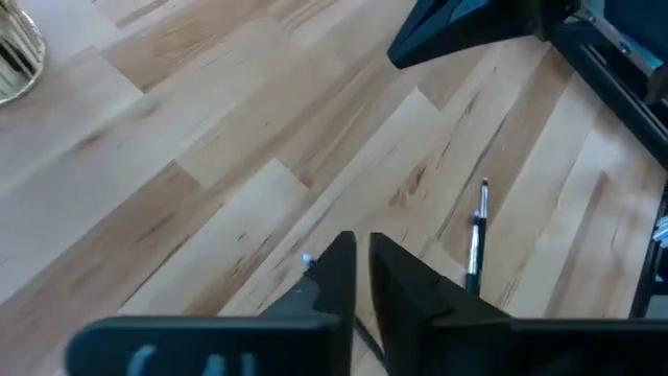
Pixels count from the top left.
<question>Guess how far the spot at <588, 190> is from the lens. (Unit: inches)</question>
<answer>14.2</answer>
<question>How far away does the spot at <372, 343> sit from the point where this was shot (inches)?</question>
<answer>9.4</answer>
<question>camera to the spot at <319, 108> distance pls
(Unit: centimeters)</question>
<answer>26.6</answer>
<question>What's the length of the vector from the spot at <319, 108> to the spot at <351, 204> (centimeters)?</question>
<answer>8.0</answer>
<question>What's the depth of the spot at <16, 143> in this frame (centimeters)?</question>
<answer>19.1</answer>
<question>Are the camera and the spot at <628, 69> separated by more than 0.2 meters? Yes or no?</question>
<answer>yes</answer>
